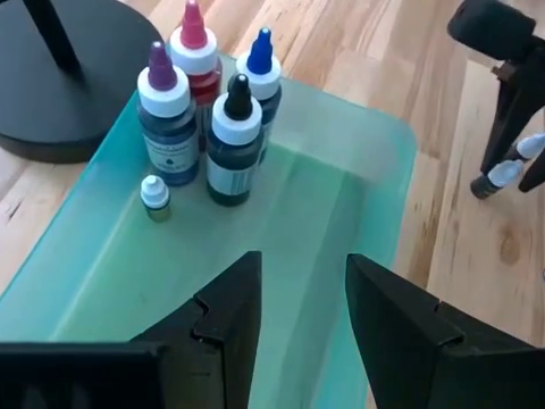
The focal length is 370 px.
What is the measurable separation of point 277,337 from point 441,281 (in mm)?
137

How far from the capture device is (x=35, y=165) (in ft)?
0.900

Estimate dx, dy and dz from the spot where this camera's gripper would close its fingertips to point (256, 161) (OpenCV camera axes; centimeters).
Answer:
(-2.2, -4.8, 12.9)

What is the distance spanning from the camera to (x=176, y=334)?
0.061m

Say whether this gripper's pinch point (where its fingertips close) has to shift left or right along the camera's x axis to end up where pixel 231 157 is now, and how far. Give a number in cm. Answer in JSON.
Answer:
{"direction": "left", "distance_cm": 3.6}

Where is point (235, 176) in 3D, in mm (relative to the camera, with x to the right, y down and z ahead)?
(-24, -18, 241)

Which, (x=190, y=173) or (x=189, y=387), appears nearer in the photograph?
(x=189, y=387)

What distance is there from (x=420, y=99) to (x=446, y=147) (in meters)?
0.056

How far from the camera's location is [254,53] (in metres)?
0.202

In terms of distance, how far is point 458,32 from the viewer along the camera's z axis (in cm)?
24.0

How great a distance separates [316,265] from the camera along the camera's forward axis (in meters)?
0.275

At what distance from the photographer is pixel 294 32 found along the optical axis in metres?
0.373

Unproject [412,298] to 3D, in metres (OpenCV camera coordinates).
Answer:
(0.029, 0.019, 0.075)

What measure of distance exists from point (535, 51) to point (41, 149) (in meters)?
0.343

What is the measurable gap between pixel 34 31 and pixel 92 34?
0.042 metres

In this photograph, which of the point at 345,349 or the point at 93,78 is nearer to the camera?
the point at 345,349

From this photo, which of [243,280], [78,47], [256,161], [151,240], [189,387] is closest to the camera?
[189,387]

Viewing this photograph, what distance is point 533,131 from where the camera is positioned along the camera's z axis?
365 mm

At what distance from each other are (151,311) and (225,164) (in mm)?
111

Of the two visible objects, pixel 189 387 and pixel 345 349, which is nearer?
pixel 189 387

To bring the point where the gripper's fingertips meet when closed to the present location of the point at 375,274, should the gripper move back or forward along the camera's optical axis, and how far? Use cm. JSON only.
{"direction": "back", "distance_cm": 2.0}

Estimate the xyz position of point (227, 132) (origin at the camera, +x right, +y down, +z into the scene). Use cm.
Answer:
(-2.5, -4.0, 20.4)

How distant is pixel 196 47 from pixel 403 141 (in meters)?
0.205

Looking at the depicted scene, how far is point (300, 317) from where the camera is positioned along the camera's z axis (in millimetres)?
258

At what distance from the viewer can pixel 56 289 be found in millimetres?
240

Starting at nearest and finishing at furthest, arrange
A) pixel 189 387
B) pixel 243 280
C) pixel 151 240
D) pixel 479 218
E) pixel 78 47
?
pixel 189 387 < pixel 243 280 < pixel 151 240 < pixel 78 47 < pixel 479 218

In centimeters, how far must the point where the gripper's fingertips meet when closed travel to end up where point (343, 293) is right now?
17.1
